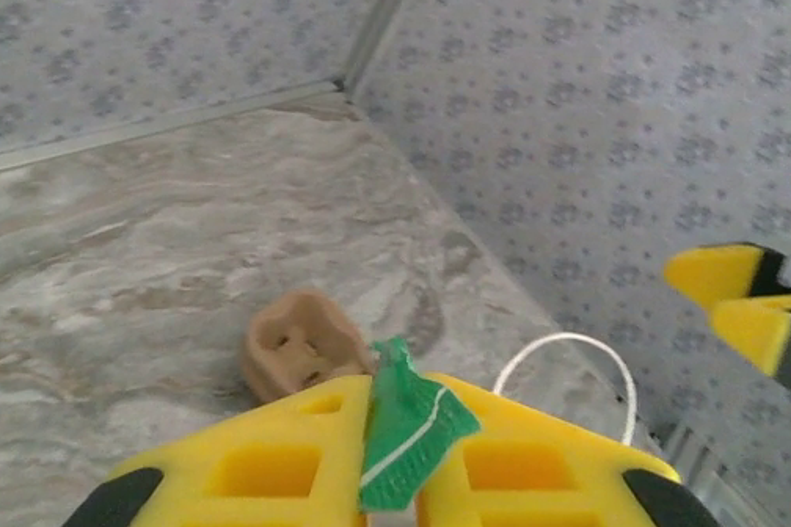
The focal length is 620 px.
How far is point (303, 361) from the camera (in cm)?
61.4
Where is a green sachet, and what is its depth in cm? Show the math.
Pixel: (418, 417)
Edge pixels: (367, 423), (472, 434)
Span in pixels = sqrt((472 - 367)^2 + (434 - 423)^2) = 106 px
Physical span: about 1.3 cm
Distance = focal length * physical span / span in pixels = 620 * 1.3 / 106 = 7.6 cm
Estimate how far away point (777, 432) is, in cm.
76.6
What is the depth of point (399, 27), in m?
0.99
